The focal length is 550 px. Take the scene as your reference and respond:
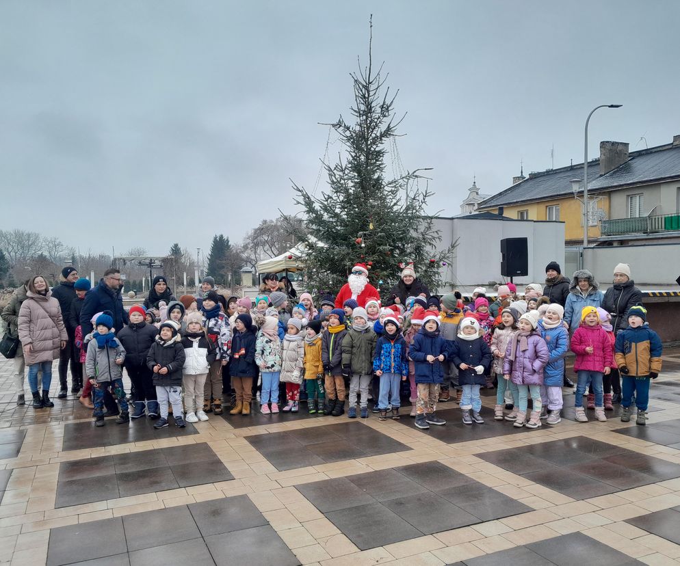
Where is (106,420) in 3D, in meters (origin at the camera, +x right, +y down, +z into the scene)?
(-3.44, 2.02, 8.05)

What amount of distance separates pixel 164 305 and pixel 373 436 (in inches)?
176

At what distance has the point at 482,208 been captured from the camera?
4397 centimetres

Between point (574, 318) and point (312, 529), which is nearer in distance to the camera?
point (312, 529)

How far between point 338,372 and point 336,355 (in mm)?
260

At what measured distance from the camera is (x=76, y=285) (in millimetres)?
9375

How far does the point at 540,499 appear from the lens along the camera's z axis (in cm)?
514

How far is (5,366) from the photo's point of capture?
13.3m

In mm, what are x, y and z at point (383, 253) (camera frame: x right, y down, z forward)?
(879, -588, 11055)

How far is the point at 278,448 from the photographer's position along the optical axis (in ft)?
22.1

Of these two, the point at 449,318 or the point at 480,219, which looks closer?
the point at 449,318

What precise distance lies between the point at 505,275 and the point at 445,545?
10006mm

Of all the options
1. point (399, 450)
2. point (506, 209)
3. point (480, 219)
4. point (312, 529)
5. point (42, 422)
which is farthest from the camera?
point (506, 209)

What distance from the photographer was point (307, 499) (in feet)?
17.0

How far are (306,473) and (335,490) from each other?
57 centimetres

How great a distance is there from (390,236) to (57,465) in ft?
23.1

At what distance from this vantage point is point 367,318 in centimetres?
847

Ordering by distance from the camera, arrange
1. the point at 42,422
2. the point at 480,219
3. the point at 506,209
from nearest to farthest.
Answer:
the point at 42,422 < the point at 480,219 < the point at 506,209

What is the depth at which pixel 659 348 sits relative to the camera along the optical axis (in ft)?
24.2

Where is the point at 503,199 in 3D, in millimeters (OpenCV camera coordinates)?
(12995, -6592, 43344)

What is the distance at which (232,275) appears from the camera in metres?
62.7

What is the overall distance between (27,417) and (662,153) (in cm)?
3987

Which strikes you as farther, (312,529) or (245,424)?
(245,424)
